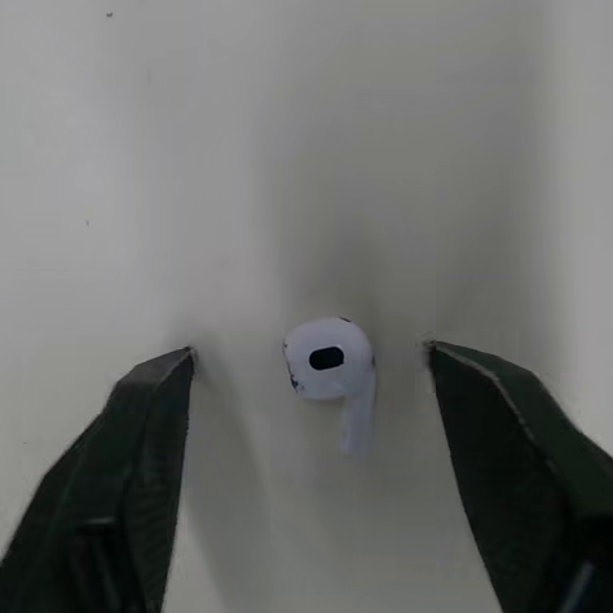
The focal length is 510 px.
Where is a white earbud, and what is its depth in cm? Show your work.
Location: (329, 354)
Edges: (301, 395), (375, 378)
Size in the image = sqrt((375 - 301)^2 + (395 - 378)^2) = 76 px
Physical size: about 1.6 cm
Distance from the camera = focal length * physical size / size in the image = 510 * 1.6 / 76 = 10.7 cm
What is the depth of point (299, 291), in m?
0.097
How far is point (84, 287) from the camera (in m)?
0.099
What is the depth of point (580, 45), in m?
0.085
